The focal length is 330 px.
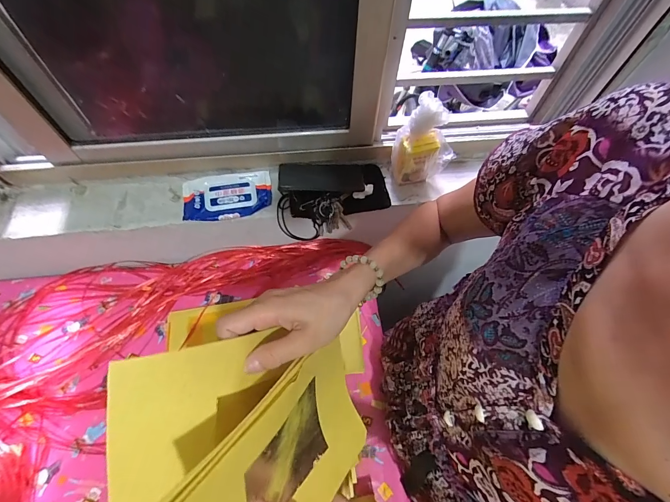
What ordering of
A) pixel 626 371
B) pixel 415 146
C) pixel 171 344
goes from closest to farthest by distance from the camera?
pixel 626 371
pixel 415 146
pixel 171 344

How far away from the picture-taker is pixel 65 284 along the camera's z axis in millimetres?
708

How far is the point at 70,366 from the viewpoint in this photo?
2.058 feet

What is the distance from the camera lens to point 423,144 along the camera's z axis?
0.592m

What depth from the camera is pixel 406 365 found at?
0.481 meters

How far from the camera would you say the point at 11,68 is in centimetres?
48.6

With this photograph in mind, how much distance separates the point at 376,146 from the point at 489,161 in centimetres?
36.8

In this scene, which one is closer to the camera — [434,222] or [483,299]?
[483,299]

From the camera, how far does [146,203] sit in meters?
0.652

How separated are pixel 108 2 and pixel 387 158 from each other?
4.290 ft

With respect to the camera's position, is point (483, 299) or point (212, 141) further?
point (212, 141)

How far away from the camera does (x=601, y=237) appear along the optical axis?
0.202 metres

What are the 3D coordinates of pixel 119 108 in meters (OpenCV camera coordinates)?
(-0.623, -0.416, 0.956)

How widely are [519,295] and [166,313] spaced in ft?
2.180

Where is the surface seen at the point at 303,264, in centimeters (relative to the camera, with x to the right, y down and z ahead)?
(-6.8, 2.9, 72.5)

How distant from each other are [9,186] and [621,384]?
0.924 metres

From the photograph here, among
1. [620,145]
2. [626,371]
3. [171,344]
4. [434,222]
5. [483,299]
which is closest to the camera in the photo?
[626,371]

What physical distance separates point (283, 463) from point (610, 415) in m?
0.267

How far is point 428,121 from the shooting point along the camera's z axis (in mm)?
558

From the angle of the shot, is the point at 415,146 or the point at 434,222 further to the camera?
the point at 415,146

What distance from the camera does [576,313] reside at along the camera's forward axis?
19.9cm

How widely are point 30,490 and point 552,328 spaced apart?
2.588 ft

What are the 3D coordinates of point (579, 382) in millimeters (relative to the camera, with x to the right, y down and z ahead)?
(143, 76, 189)
